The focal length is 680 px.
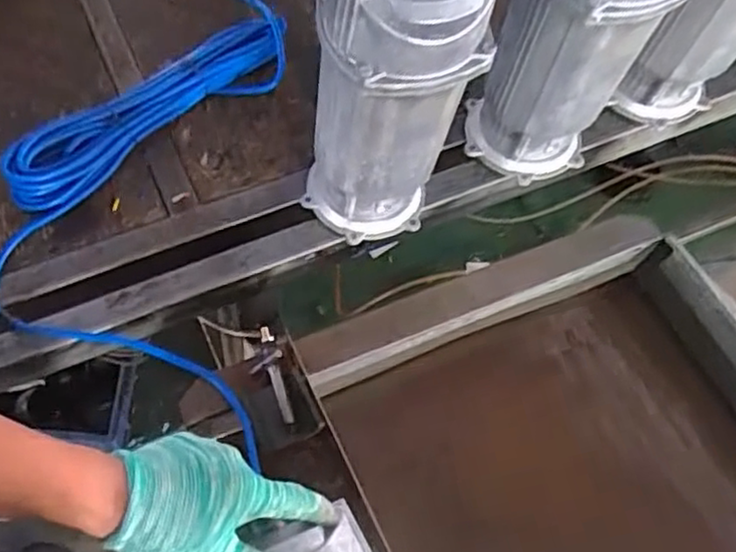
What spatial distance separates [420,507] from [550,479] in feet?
0.47

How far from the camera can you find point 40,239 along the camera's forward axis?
2.246ft

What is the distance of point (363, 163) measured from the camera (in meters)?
0.64

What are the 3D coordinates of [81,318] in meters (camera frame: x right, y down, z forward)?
(-0.295, 0.044, 0.661)

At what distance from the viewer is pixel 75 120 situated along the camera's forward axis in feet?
2.29

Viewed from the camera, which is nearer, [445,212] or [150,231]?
[150,231]

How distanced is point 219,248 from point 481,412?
34.7cm

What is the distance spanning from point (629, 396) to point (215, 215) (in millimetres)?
482

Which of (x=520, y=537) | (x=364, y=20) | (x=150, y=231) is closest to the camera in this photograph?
(x=364, y=20)

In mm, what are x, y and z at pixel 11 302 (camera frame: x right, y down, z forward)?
(-372, 27, 660)

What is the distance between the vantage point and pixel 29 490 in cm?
38.7

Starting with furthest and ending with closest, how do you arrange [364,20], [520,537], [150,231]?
[520,537] → [150,231] → [364,20]

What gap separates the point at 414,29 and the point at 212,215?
0.33 metres

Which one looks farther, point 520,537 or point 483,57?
point 520,537

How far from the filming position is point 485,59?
560mm

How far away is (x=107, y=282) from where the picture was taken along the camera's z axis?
685 mm

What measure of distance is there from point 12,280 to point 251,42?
0.39 m

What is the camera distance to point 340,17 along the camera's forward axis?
0.52 m

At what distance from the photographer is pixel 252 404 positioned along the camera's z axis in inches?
25.06

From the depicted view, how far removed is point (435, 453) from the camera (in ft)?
2.63

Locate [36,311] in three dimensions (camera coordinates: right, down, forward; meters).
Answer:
(-0.343, 0.037, 0.657)

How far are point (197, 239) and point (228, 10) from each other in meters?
0.34

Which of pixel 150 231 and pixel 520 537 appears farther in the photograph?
pixel 520 537
